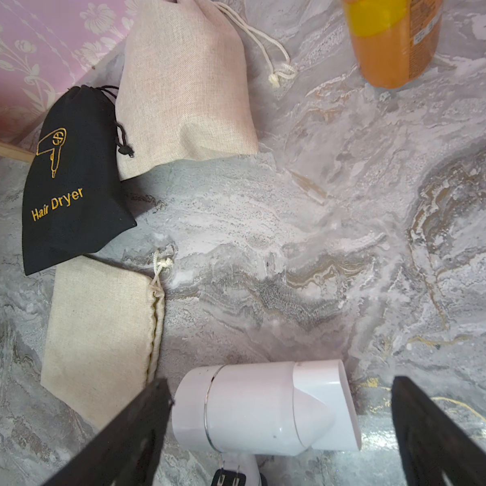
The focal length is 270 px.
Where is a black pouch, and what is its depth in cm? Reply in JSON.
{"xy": [74, 208], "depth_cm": 34.2}
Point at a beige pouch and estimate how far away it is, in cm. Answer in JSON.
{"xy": [104, 333], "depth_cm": 39.3}
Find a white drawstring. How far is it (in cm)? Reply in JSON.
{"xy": [288, 73], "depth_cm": 29.4}
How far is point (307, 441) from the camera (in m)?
0.209
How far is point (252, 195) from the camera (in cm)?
30.4
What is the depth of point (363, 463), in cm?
24.0
